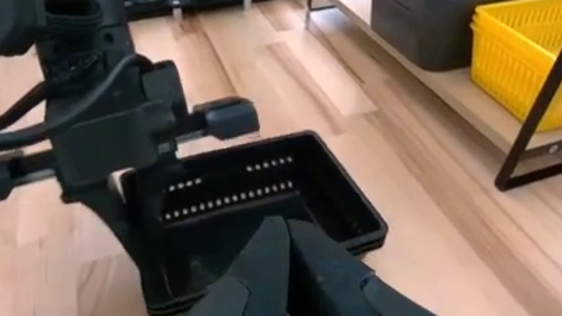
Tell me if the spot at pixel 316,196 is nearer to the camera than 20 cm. no
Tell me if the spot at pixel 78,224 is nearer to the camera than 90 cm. yes
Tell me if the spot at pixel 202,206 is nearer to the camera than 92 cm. yes
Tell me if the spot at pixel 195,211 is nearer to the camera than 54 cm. yes
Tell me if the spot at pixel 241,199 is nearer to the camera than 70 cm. yes
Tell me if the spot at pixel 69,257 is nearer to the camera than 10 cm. no
